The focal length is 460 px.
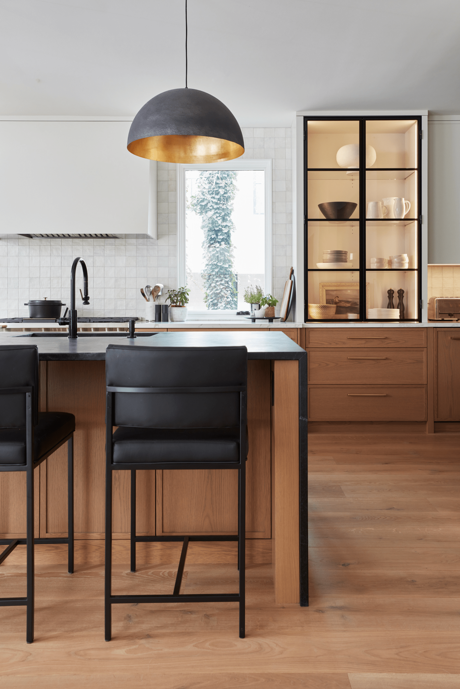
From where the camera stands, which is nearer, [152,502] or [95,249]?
[152,502]

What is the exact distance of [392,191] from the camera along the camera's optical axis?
3918 mm

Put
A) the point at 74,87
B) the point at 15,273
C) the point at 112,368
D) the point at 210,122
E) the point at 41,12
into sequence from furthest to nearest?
the point at 15,273, the point at 74,87, the point at 41,12, the point at 210,122, the point at 112,368

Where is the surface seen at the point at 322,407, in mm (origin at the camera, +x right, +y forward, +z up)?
(747, 3707, -512)

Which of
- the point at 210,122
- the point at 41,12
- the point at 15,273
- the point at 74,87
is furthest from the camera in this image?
the point at 15,273

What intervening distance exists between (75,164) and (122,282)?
1.08m

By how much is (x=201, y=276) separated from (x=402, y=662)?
3.53 m

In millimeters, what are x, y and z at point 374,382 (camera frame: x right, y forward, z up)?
(1163, 3699, -306)

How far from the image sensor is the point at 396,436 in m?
3.63

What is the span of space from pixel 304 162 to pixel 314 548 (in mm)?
3085

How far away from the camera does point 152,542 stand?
6.26 feet

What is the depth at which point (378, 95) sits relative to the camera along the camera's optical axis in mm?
3555

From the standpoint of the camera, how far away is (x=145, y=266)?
169 inches

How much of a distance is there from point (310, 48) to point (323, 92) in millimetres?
590

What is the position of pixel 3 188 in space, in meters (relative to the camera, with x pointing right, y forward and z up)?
(-1.90, 3.84, 1.30)

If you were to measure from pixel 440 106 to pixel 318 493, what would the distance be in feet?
10.7

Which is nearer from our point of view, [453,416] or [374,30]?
[374,30]

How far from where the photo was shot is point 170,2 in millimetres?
2463

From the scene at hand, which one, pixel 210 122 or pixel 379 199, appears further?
pixel 379 199

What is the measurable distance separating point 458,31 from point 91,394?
9.81 ft

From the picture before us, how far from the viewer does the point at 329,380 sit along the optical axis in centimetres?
370

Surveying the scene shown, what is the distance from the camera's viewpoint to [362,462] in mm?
2986

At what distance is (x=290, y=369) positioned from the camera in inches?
60.2
